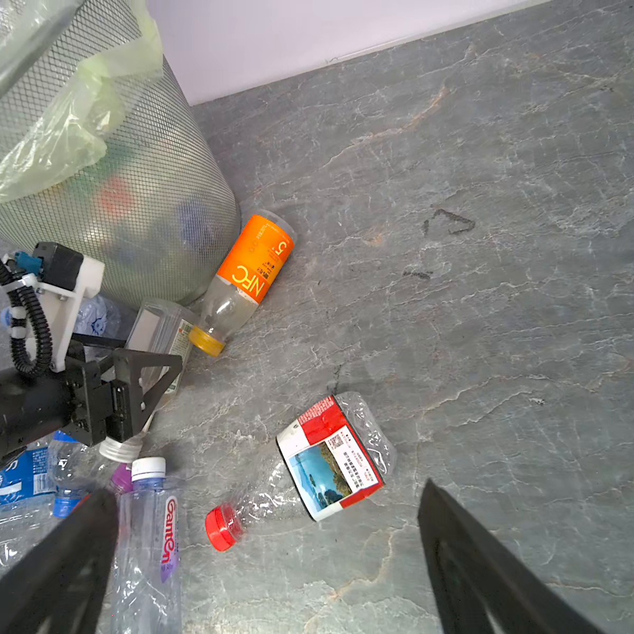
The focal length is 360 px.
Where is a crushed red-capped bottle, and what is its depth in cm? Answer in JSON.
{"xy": [331, 460], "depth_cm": 29.3}
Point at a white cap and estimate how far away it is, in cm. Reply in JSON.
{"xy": [147, 467], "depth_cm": 34.4}
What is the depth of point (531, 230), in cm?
34.7
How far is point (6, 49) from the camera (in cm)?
19.7
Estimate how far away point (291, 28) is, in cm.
53.1
